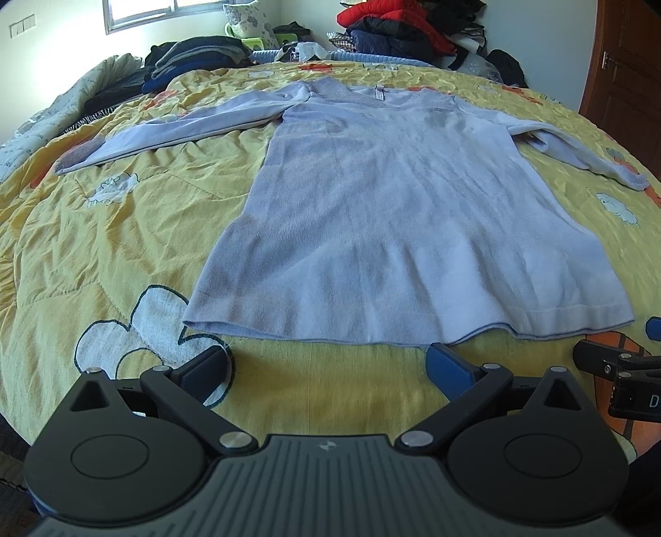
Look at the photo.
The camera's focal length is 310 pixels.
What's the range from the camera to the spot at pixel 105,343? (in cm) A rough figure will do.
15 centimeters

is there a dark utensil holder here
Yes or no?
no

